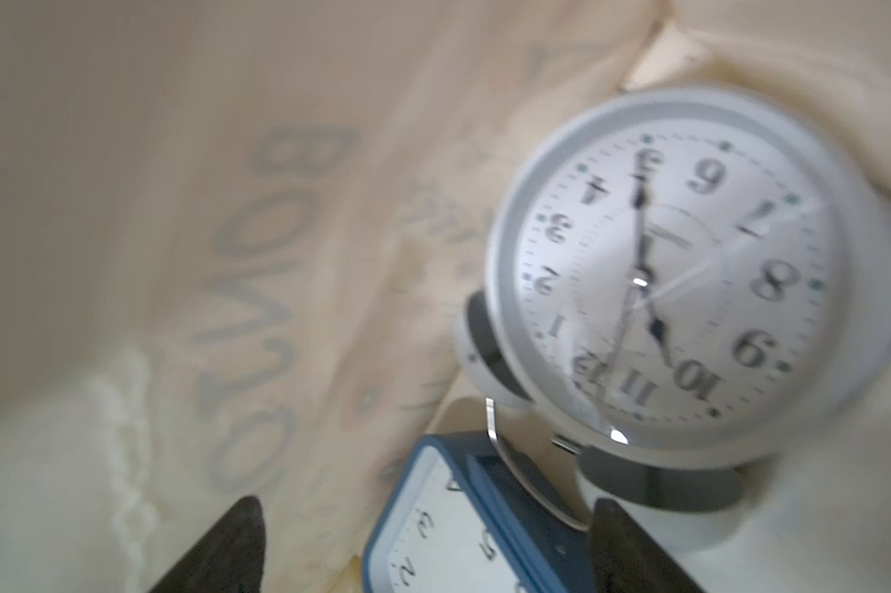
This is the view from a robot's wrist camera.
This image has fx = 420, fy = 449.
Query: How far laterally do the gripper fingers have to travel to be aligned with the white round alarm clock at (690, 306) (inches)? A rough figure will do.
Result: Right 3 inches
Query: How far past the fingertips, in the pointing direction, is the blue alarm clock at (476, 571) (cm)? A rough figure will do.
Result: ~5 centimetres
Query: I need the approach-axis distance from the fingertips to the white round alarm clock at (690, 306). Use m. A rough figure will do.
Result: ~0.05 metres
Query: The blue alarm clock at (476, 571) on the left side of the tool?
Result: Nope
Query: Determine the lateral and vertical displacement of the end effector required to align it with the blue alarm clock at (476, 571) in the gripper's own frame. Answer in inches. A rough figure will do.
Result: Right 1 inch, down 4 inches
